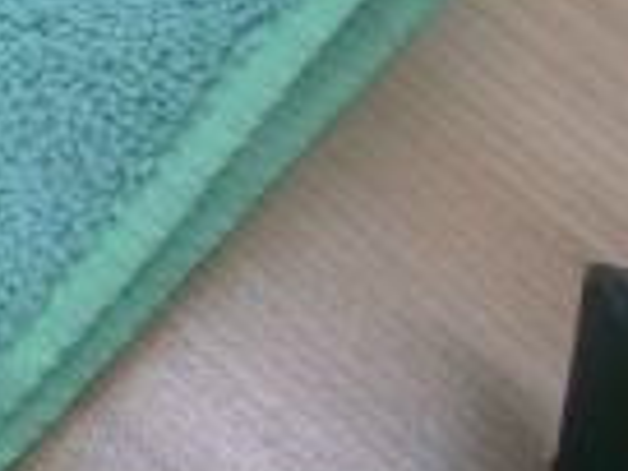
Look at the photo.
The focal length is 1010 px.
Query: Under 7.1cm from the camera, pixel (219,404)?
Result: No
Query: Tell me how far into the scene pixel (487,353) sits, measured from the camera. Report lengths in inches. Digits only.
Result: 4.7
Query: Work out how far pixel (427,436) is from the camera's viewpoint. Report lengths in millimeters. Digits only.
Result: 113
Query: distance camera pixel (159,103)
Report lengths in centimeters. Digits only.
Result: 9.1
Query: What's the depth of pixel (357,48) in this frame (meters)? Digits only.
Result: 0.107
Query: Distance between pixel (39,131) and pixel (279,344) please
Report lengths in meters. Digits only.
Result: 0.039
